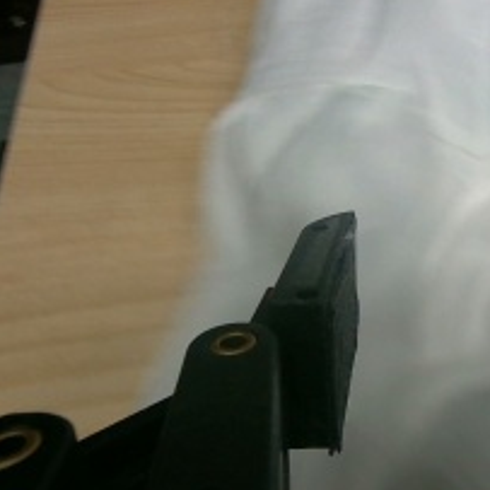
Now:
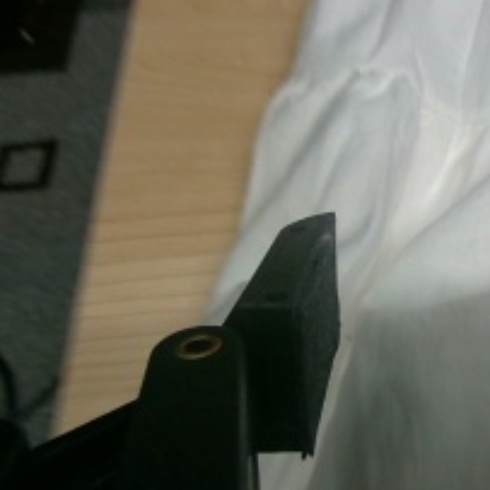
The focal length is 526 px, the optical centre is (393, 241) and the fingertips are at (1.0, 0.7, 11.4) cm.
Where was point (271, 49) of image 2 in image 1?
[218, 50]
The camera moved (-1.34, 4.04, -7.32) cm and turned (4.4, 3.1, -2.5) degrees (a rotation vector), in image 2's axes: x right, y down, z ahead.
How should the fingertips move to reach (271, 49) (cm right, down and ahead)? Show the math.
Same point in image 1: (218, 50)
Lens distortion: small
Without the rotation = (218, 50) rotated by (-4.4, -3.1, 2.5) degrees = (198, 83)
Shift in x = 198 - 271 = -73 px
Pixels from centre = 198 - 393 = -195 px
Depth = (focal length × move right - pixels from centre × move ahead) / shift = (526 × (-1.34) - (-195) × (-7.32)) / (-73) = (-704.84 - 1427.4) / (-73) = -2132.24 / (-73) = 29.2 cm
Right of the camera = (x - centre x) × depth / focal length = (271 - 393) × 29.2 / 526 = -6.8 cm
Down from the camera = (y - centre y) × depth / focal length = (49 - 241) × 29.2 / 526 = -10.7 cm
Offset = (right, down, depth) - fingertips = (-6.8, -10.7, 29.2) - (1.0, 0.7, 11.4) = (-7.8, -11.4, 17.8) cm
Would the fingertips close on that exact spot? no
